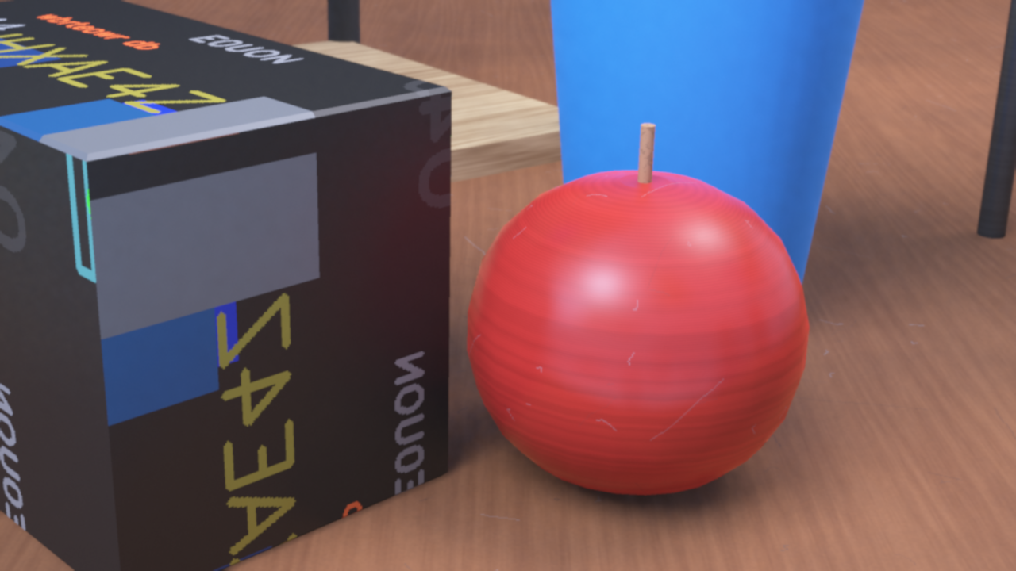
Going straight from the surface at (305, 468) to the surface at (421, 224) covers 5 cm.
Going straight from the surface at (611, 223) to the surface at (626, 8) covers 7 cm.
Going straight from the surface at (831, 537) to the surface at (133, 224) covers 13 cm.
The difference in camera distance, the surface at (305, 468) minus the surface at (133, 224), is 4 cm.
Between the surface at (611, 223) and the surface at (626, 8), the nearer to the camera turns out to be the surface at (611, 223).
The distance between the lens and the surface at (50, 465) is 23 cm.
